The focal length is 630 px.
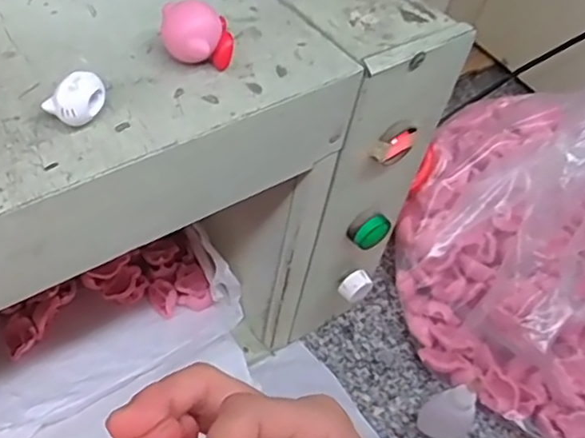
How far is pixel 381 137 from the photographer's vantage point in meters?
0.396

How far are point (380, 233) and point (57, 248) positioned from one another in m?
0.253

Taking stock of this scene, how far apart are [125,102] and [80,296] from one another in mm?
280

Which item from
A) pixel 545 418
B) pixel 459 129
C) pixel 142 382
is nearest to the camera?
pixel 142 382

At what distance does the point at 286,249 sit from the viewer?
1.421 feet

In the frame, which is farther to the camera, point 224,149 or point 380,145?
point 380,145

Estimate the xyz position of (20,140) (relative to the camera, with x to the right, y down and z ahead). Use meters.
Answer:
(-0.122, -0.036, 0.266)

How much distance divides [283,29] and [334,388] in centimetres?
29.7

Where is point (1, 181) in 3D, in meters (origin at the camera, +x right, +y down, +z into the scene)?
(-0.123, -0.016, 0.249)

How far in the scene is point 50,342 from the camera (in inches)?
19.41

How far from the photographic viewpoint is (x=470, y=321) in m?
0.549

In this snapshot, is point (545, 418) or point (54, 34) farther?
point (545, 418)

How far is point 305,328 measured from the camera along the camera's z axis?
0.554 m

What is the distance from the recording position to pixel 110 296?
52.0 cm

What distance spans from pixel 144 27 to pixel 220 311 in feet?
0.922

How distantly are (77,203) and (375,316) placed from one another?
38.0 centimetres

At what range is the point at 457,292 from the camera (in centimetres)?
55.7

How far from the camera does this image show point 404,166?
0.444m

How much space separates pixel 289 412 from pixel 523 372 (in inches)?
14.16

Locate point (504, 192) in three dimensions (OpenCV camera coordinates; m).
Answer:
(0.169, -0.021, 0.560)

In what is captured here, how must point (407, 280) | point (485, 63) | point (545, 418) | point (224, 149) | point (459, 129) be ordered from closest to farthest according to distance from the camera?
point (224, 149) → point (545, 418) → point (407, 280) → point (459, 129) → point (485, 63)

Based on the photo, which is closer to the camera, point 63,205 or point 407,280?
point 63,205

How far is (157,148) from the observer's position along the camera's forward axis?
0.916 ft
